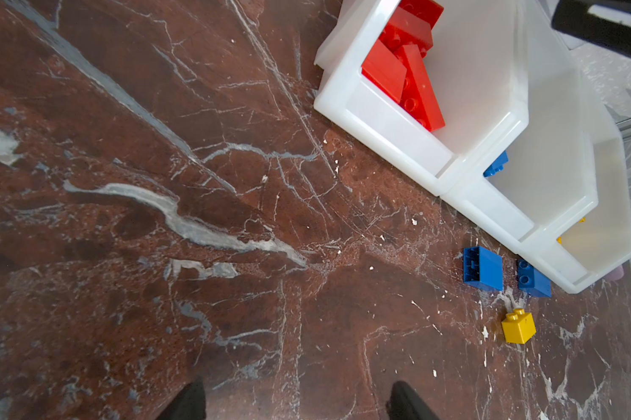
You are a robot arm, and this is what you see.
Input: For this image, determine the depth of the blue brick @ column 483, row 269. I need it in centimetres.
Output: Roughly 25.6 centimeters.
Input: Grasp planning: width of the blue brick @ column 483, row 269 (centimetres)?
Output: Roughly 3.8 centimeters.
